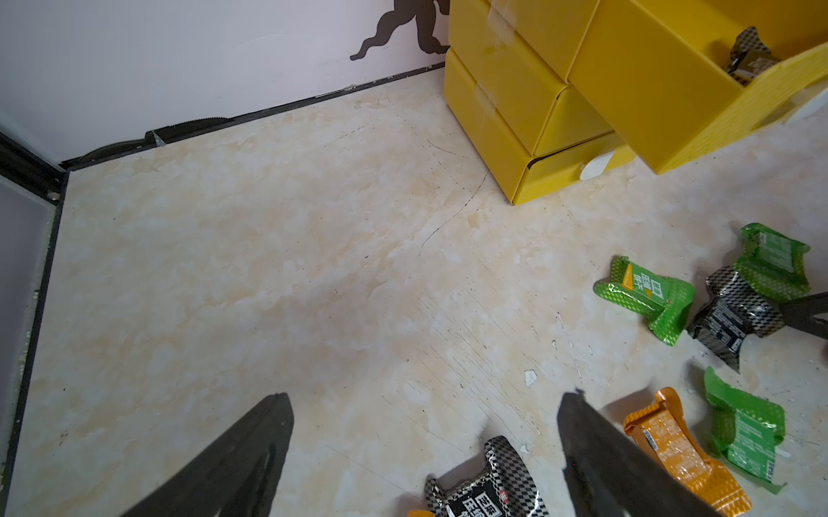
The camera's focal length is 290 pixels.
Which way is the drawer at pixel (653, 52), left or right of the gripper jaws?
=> Right
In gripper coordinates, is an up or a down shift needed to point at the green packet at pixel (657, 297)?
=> Down
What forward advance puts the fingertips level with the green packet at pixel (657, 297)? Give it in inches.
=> Approximately 6.7 inches
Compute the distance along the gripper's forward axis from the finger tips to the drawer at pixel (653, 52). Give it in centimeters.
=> Approximately 12.1 centimeters
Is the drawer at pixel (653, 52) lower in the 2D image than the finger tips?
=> No
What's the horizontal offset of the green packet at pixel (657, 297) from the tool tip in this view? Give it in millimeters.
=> 234 millimeters right
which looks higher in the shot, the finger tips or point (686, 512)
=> The finger tips
